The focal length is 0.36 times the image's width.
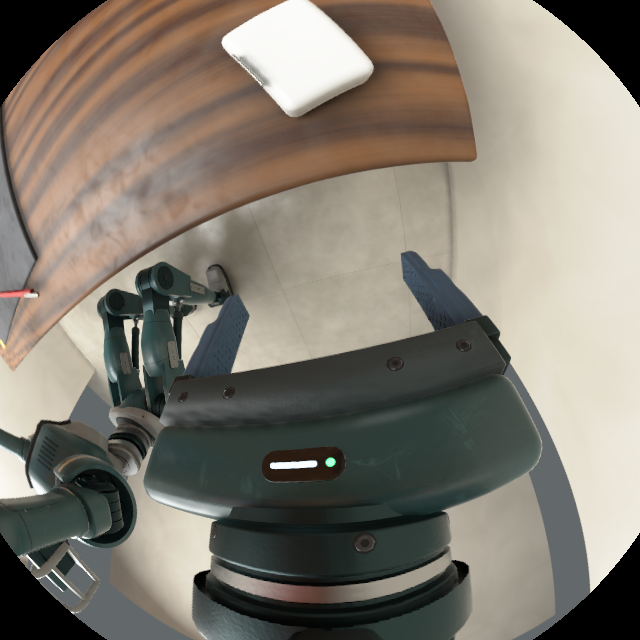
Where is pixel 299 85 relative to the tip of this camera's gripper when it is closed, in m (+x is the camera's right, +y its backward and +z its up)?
(-0.012, 0.061, 0.121)

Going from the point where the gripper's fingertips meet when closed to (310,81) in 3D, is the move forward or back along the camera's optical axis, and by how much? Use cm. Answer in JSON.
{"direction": "back", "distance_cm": 6.3}

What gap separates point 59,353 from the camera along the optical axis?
110.9 centimetres

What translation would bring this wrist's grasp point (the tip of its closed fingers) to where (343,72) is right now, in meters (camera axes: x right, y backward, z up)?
(0.015, 0.067, 0.130)

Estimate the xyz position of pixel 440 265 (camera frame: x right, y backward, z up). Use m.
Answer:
(0.589, -1.007, 0.267)

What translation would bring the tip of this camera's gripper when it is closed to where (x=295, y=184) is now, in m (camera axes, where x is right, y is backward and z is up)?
(-0.020, -0.013, 0.086)

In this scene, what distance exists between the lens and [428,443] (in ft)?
0.129

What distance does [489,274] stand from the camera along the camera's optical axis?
699mm

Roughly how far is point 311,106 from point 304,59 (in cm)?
3.7

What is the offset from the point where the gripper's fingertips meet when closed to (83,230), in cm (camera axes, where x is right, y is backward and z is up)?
(-28.1, -0.5, 8.3)

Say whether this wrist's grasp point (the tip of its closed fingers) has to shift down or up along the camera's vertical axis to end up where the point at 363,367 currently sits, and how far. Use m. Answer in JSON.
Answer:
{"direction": "down", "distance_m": 0.036}

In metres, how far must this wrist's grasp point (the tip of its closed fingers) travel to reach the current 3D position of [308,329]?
1.089

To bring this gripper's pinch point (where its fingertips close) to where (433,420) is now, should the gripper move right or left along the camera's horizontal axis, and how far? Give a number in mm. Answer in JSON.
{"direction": "right", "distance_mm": 25}

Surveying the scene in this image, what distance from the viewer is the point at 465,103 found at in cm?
10.6

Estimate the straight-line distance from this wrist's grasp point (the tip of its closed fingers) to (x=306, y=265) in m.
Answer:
0.886

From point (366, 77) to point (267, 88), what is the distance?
0.067 m

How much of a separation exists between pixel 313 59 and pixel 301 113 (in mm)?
43

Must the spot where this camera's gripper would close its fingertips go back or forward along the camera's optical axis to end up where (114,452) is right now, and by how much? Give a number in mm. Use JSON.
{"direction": "forward", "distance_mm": 191}

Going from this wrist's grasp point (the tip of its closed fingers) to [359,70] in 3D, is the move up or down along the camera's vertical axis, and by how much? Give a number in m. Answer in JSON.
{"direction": "up", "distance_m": 0.133}

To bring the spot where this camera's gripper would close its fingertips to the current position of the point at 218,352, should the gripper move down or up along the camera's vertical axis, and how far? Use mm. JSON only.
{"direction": "down", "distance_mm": 40}
